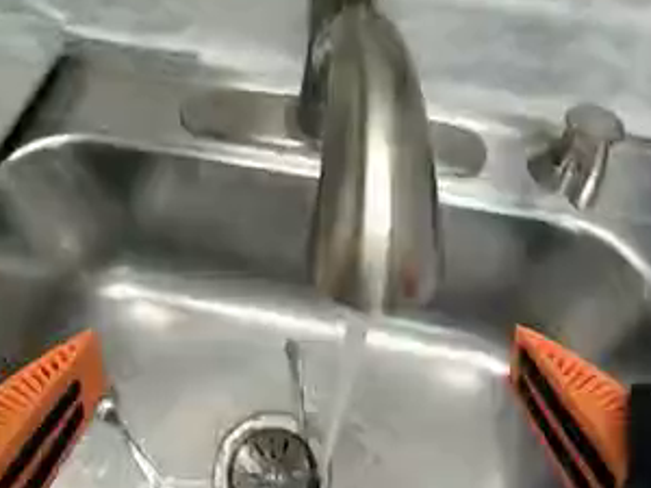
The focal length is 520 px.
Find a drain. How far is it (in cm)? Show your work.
Pixel: (267, 482)
Edge pixels: (215, 470), (317, 470)
Apparent span = 317 - 215 = 102 px
Physical span ~ 10.0 cm
Distance from the camera = focal length * physical span / apparent span = 520 * 10.0 / 102 = 51.0 cm
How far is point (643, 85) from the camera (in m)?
0.439
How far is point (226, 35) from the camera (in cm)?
47.7
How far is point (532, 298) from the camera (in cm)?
47.0
